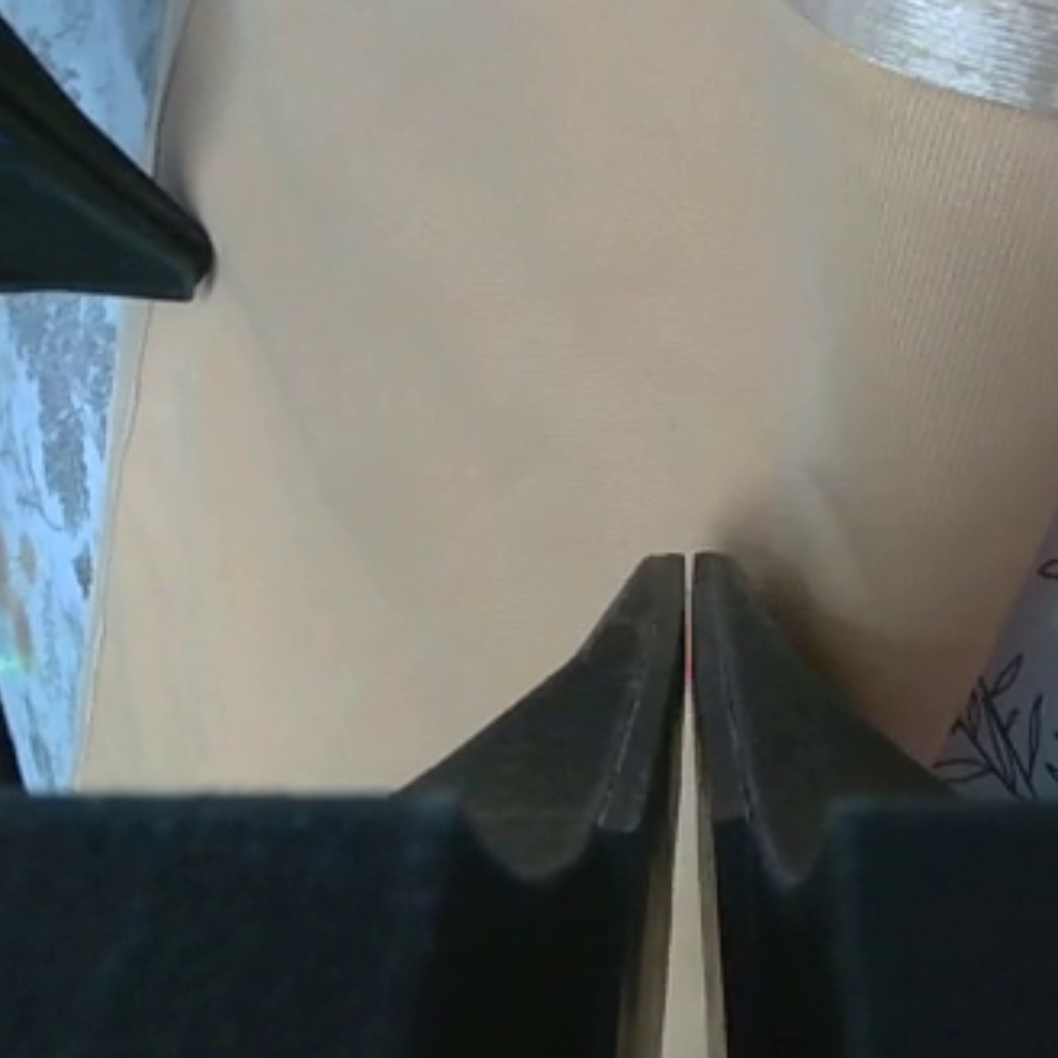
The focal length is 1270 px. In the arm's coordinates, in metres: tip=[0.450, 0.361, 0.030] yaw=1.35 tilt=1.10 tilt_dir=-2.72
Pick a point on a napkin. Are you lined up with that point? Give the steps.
Napkin: pixel (509, 152)
Where the gripper would land if it went straight down: (739, 572)
Gap right in the image ≈ -0.045 m
Gap up in the image ≈ 0.054 m
Image right, in the arm's axes = (cos(yaw), sin(yaw)) = (cos(1.35), sin(1.35)) = (0.219, 0.976)
Image up, in the arm's axes = (-sin(yaw), cos(yaw)) = (-0.976, 0.219)
Move = gap right · image right + gap up · image up = -0.045 · (0.219, 0.976) + 0.054 · (-0.976, 0.219) = (-0.063, -0.032) m
New position = tip + move = (0.450, 0.361) + (-0.063, -0.032) = (0.387, 0.329) m
Distance to move = √((-0.063)² + (-0.032)²) = 0.071 m
Lined up (within 0.02 m)? 0.071 ≥ 0.02, so no
